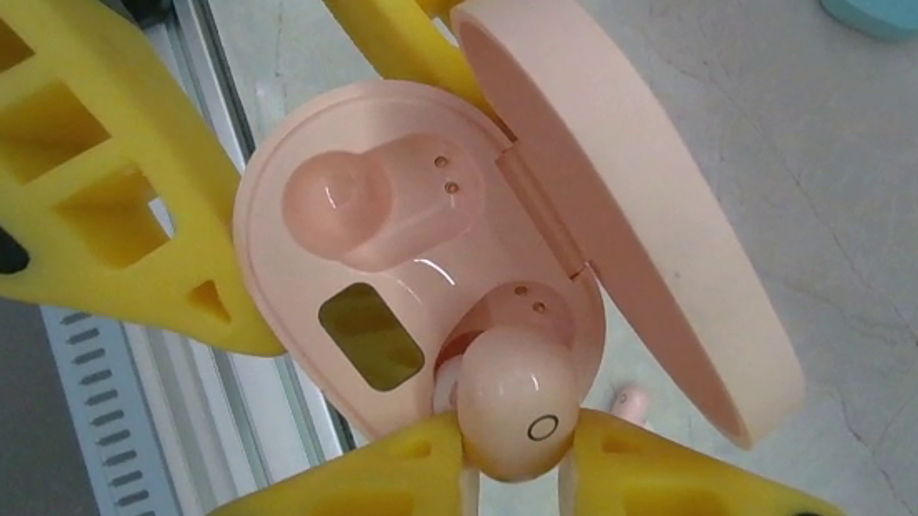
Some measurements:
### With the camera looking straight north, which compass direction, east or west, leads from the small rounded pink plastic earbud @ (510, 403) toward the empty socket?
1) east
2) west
2

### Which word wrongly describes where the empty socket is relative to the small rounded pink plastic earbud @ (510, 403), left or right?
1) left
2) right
2

